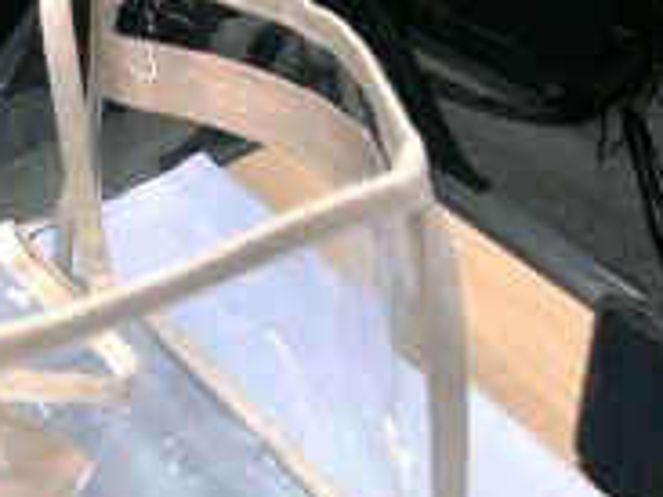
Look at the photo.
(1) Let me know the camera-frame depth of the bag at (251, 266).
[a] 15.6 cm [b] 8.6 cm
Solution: [a] 15.6 cm
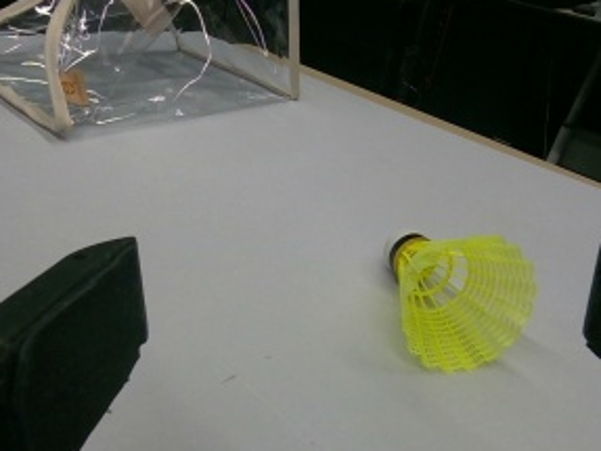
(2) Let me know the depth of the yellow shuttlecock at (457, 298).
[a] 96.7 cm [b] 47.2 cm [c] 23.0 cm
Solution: [c] 23.0 cm
